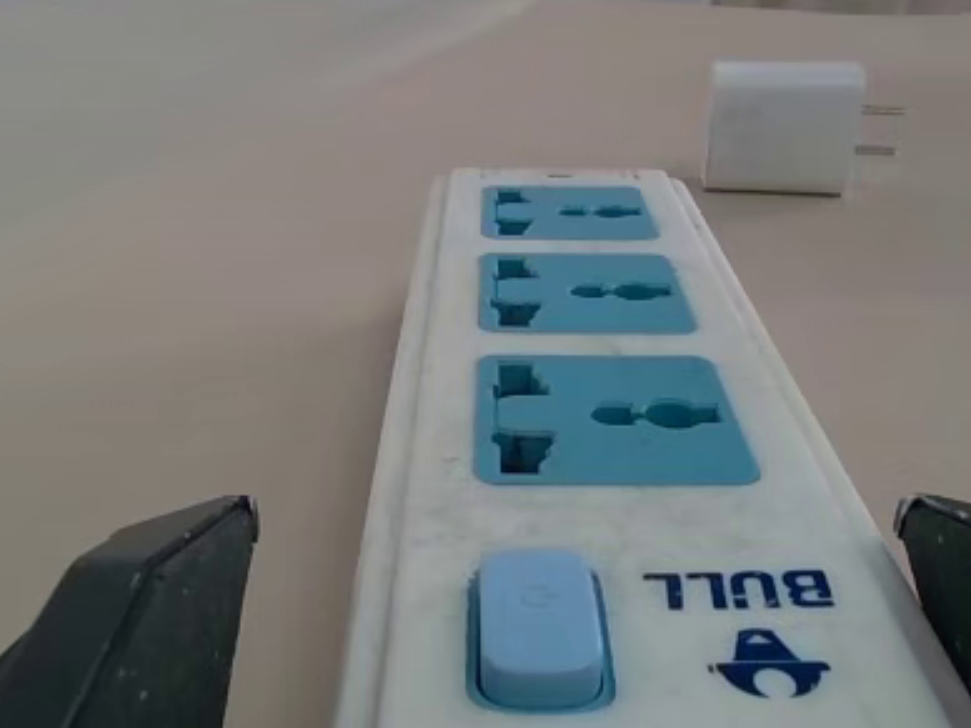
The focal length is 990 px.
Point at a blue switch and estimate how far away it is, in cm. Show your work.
Location: (539, 631)
Endpoints: (471, 630), (604, 630)
Span in the image = 604 − 471 = 133 px
Real span ≈ 1.2 cm
Depth = focal length × real span ÷ span in the image = 990 × 1.2 ÷ 133 = 8.9 cm
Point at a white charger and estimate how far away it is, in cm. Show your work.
Location: (784, 118)
Endpoints: (709, 128), (859, 128)
Span in the image = 859 − 709 = 150 px
Real span ≈ 4.4 cm
Depth = focal length × real span ÷ span in the image = 990 × 4.4 ÷ 150 = 29.0 cm
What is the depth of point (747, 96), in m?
0.29
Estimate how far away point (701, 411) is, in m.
0.13
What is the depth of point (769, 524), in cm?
10.7
